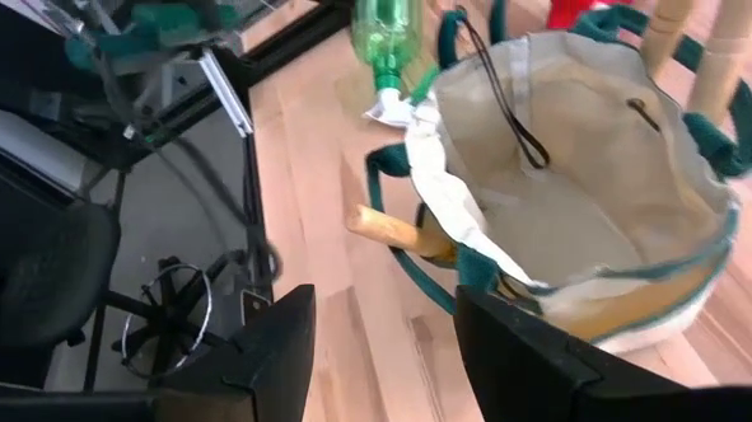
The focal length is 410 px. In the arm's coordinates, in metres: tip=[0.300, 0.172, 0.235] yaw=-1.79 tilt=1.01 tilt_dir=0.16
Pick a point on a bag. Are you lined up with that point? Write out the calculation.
Bag: pixel (575, 192)
Where the gripper would land if it went straight down: (545, 411)
Offset right in the picture ≈ 0.063 m
Offset up in the picture ≈ 0.169 m
Picture right, in the arm's axes = (cos(yaw), sin(yaw)) = (cos(-1.79), sin(-1.79)) = (-0.217, -0.976)
Picture up, in the arm's axes = (-sin(yaw), cos(yaw)) = (0.976, -0.217)
Move = offset right × picture right + offset up × picture up = 0.063 × (-0.217, -0.976) + 0.169 × (0.976, -0.217) = (0.151, -0.098) m
Target = tip + move = (0.300, 0.172) + (0.151, -0.098) = (0.451, 0.074) m
Length of the move = √(0.151² + (-0.098)²) = 0.180 m
Lined up (within 0.02 m)? 0.180 ≥ 0.02, so no
